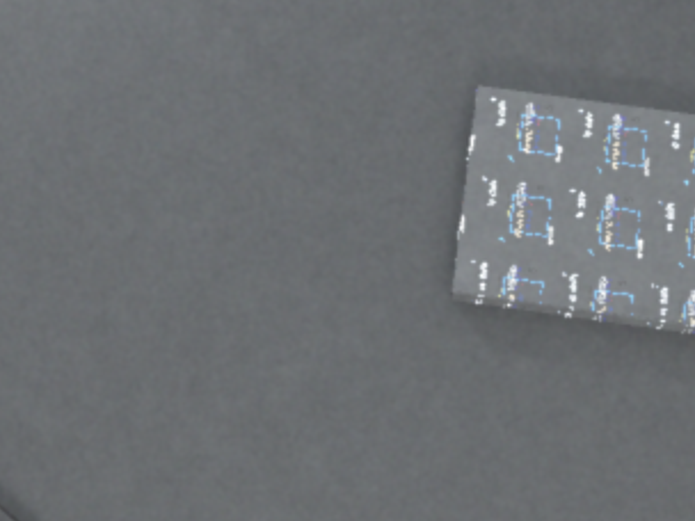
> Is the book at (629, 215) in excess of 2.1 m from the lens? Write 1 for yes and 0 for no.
0
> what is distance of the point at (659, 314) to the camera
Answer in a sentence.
In this image, the depth of the point at (659, 314) is roughly 0.900 m.
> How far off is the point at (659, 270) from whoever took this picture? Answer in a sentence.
Seen from the camera, the point at (659, 270) lies at a depth of 0.909 m.
